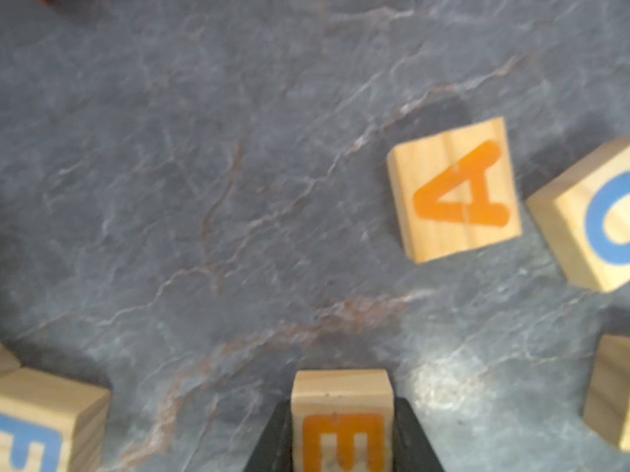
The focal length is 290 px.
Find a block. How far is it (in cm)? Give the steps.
Pixel: (455, 190)
Opposite edges: (441, 133), (469, 249)
Apparent size = √((469 - 441)² + (249 - 133)²) = 119 px
Actual size ≈ 3.0 cm
Depth = focal length · actual size / apparent size = 290 · 3.0 / 119 = 7.3 cm
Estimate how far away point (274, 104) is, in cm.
8.7
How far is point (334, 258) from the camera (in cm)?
9.3
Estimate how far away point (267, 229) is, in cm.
9.2
